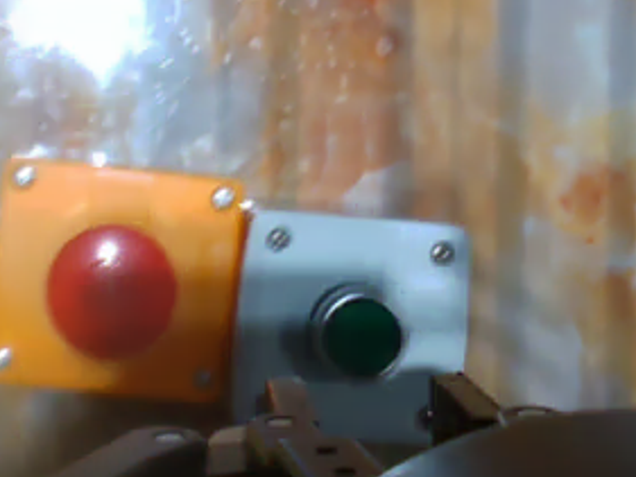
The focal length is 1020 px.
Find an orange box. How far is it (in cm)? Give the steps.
Pixel: (116, 256)
Edge pixels: (99, 391), (122, 171)
Apparent size = √((122 - 99)² + (391 - 171)²) = 221 px
Real size ≈ 7.0 cm
Depth = focal length × real size / apparent size = 1020 × 7.0 / 221 = 32.3 cm
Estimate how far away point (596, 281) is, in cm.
40.7
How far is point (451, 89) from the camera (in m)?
0.40
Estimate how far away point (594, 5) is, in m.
0.41
